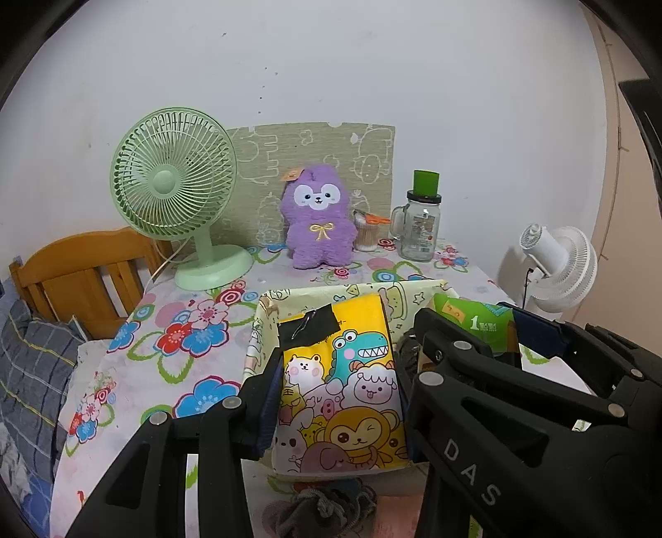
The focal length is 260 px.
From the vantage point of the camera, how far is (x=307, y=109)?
0.447 m

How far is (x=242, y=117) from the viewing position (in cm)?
43.2

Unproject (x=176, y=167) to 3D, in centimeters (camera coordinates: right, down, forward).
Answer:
(-22.2, -17.2, 27.9)

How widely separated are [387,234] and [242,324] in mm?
398

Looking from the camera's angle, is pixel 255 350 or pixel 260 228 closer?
pixel 255 350

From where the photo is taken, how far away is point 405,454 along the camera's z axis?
69 millimetres

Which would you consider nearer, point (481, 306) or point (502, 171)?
point (481, 306)

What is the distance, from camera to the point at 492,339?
109 millimetres

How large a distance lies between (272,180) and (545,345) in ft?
1.849

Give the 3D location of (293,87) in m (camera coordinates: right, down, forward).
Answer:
(-0.086, -0.432, 0.414)

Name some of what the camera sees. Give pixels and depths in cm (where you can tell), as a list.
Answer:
- green lid (426,183): 43.9 cm
- wooden headboard (82,269)
- grey scrunchie (327,507): 12.5 cm
- pale yellow fabric storage box (331,291): 24.6 cm
- yellow cartoon-animal tissue pack (343,393): 8.6 cm
- purple plush toy (316,215): 46.3 cm

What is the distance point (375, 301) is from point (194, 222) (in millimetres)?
359

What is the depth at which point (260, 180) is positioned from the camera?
518 mm

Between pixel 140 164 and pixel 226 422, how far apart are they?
1.277 feet

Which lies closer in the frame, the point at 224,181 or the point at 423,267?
the point at 224,181

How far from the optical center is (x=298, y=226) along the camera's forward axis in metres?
0.469

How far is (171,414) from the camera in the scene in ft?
0.702

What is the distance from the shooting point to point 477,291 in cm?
41.8
